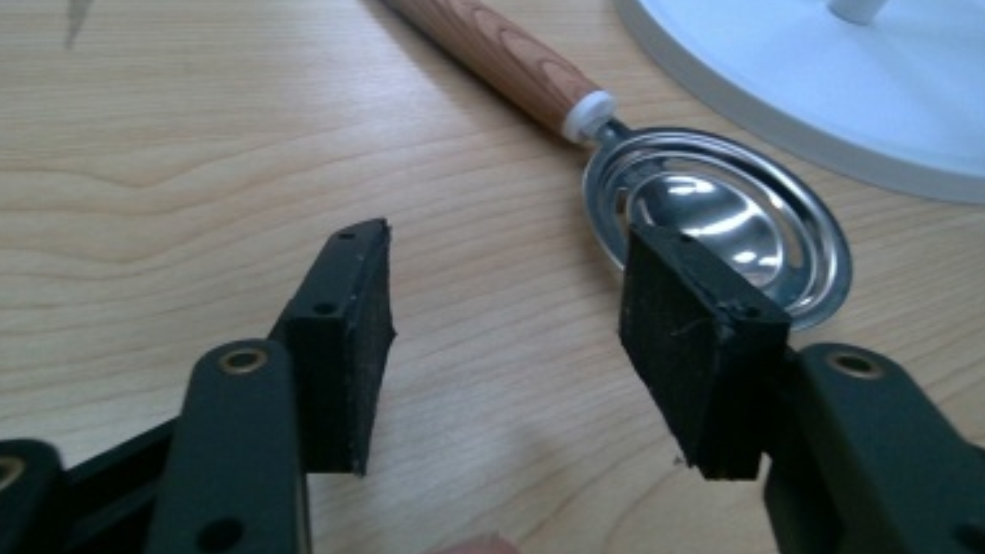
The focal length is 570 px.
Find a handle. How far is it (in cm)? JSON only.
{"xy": [487, 50], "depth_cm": 18.3}
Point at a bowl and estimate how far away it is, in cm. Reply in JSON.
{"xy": [716, 224], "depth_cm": 15.6}
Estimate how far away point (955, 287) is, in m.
0.169
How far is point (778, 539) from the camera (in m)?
0.069
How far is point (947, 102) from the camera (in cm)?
21.5
